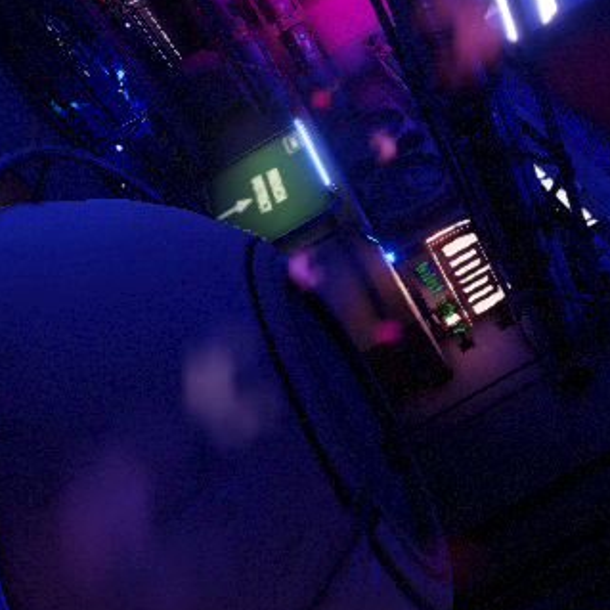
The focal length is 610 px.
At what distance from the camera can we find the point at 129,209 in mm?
6128

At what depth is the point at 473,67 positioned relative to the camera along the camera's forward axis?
424 inches

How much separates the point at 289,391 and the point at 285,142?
25.1 metres

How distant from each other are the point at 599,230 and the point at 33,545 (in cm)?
2175

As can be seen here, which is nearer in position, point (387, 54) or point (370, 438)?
point (370, 438)

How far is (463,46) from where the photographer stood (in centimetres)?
1040

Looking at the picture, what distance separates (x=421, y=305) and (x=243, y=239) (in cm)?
1370

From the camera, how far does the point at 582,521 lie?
715 inches

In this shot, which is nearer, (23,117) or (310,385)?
(310,385)

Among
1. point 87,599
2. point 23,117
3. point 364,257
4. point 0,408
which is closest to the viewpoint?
point 87,599

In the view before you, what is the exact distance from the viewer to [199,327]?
15.9 feet

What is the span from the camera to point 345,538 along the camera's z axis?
470 cm

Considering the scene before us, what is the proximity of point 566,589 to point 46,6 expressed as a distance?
30.8 metres

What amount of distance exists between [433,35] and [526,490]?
1296 centimetres

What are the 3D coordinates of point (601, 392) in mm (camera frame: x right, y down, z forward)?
(8796, 2478, 18164)

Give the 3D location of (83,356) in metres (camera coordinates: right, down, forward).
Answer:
(-1.49, 0.30, 4.41)

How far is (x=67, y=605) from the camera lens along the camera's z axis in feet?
12.5

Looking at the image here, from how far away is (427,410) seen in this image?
2077 centimetres

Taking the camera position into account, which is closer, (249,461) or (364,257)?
(249,461)

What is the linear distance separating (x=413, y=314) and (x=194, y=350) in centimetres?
1479

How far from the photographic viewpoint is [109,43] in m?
26.4

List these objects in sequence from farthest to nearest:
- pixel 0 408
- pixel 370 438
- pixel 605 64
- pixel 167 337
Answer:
pixel 605 64, pixel 370 438, pixel 167 337, pixel 0 408

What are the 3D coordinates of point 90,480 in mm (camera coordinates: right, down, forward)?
(-1267, 1007, 4038)
